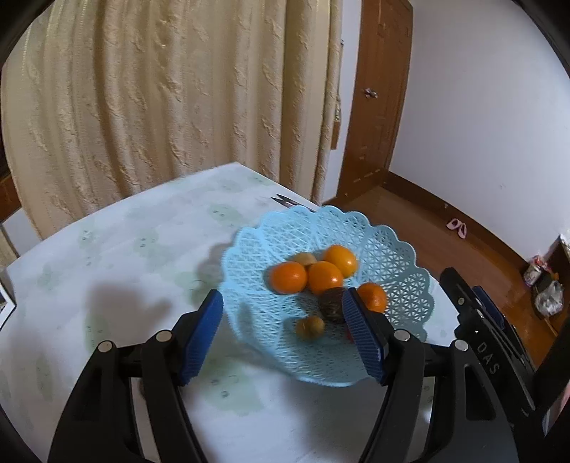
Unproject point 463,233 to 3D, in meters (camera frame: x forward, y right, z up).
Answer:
(1.662, 1.835, 0.015)

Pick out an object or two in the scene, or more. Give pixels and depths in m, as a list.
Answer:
- light blue lattice basket (398, 256): 0.239 m
- dark fruit (331, 305): 0.194 m

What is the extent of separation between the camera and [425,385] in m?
0.150

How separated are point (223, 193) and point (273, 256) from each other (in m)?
0.203

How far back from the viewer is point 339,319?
195mm

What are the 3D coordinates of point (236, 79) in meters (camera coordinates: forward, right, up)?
(0.543, -0.144, 0.480)

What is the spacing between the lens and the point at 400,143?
6.345ft

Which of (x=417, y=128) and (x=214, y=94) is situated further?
(x=417, y=128)

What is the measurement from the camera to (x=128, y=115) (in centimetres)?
44.6

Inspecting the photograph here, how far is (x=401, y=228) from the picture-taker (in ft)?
5.519

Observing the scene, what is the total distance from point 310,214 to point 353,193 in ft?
5.564

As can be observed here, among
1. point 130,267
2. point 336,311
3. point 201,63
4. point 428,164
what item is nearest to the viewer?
point 336,311

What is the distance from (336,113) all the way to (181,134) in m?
0.914

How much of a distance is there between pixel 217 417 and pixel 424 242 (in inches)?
74.48

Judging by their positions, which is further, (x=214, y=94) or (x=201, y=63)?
(x=214, y=94)

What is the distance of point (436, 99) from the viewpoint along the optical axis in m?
1.405

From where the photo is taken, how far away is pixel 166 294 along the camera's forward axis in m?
0.228

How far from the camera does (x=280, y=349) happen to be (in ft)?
0.549
